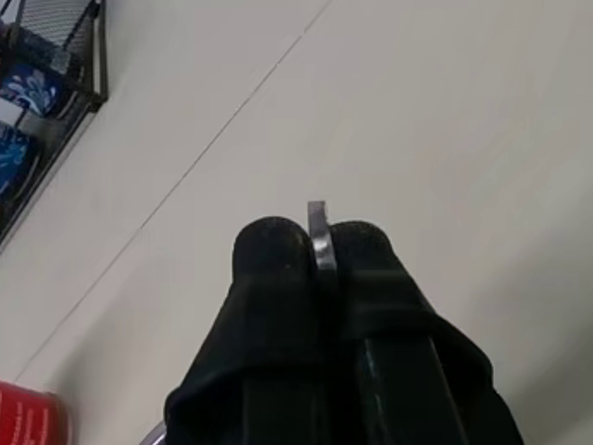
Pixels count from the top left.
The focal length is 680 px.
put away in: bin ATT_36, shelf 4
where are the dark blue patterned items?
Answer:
they're in the black mesh holder.
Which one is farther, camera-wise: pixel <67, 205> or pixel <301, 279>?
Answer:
pixel <67, 205>
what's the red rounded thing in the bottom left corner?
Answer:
looks like a red can or tin
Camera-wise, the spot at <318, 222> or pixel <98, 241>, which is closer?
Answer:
the spot at <318, 222>
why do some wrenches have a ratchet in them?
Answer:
so you can keep turning a bolt without lifting the wrench off and resetting it each time.
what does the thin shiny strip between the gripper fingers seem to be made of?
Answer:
shiny metal
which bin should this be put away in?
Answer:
bin ATT_36
